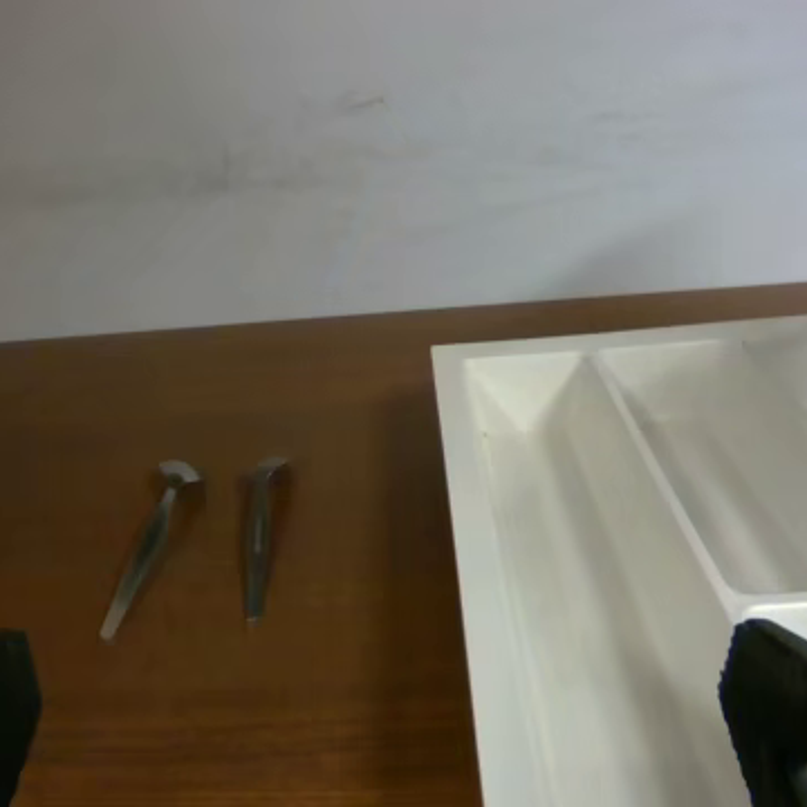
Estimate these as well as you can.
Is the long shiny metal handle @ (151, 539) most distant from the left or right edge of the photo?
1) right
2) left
1)
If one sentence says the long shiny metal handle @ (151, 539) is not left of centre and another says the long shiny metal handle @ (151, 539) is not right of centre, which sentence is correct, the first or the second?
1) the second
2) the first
1)
